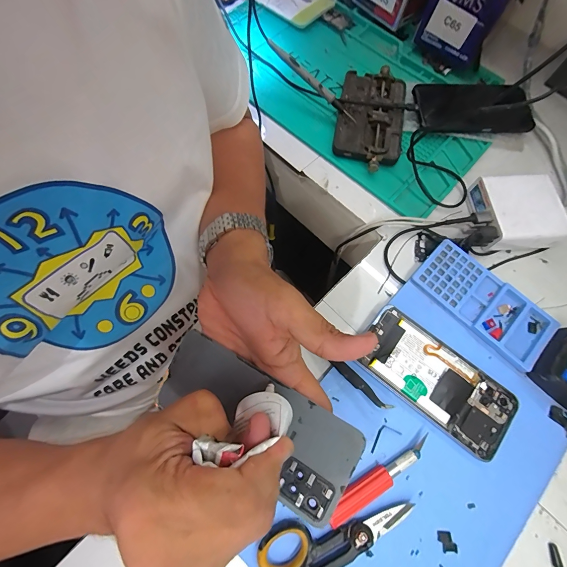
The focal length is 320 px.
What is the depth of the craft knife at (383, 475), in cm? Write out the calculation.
Edges: (331, 516), (422, 446)
Real size parallel to the image plane ≈ 10.6 cm
Size in pixels = √((422 − 331)² + (516 − 446)²) = 115 px
Distance = focal length × real size / size in pixels = 320 × 10.6 / 115 = 29.5 cm
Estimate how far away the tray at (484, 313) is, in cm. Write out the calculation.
Edges: (428, 257), (543, 349)
Real size parallel to the image plane ≈ 16.7 cm
Size in pixels = √((543 − 428)² + (349 − 257)²) = 147 px
Distance = focal length × real size / size in pixels = 320 × 16.7 / 147 = 36.4 cm
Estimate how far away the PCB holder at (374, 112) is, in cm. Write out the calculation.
Edges: (386, 65), (370, 171)
Real size parallel to the image plane ≈ 14.8 cm
Size in pixels = √((386 − 370)² + (171 − 65)²) = 107 px
Distance = focal length × real size / size in pixels = 320 × 14.8 / 107 = 44.3 cm
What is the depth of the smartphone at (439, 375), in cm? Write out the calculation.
Edges: (370, 328), (507, 431)
Real size parallel to the image plane ≈ 17.8 cm
Size in pixels = √((507 − 370)² + (431 − 328)²) = 171 px
Distance = focal length × real size / size in pixels = 320 × 17.8 / 171 = 33.3 cm
